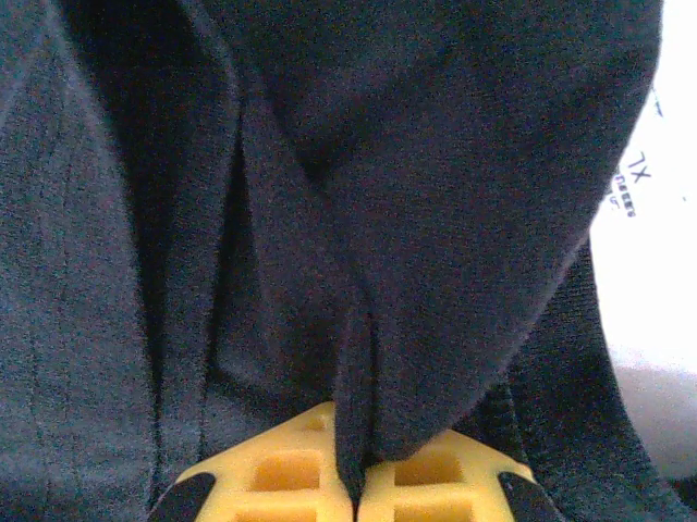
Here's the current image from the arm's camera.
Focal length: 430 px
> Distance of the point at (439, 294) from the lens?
About 8.1 cm
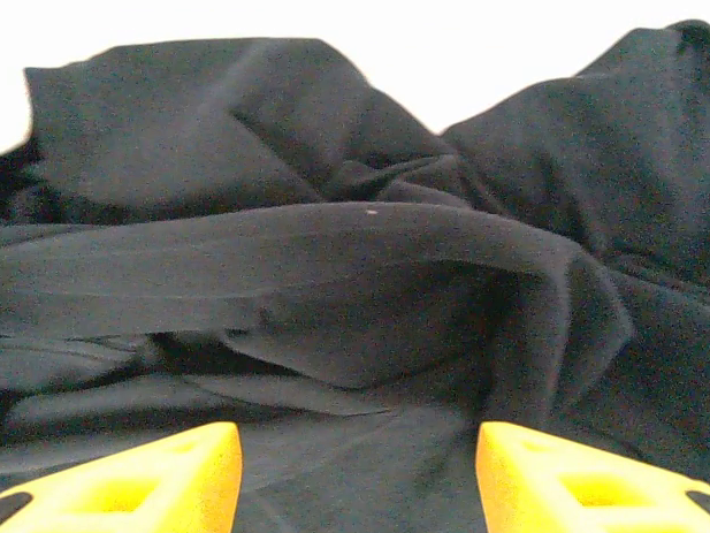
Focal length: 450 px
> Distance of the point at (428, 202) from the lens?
About 19.6 cm
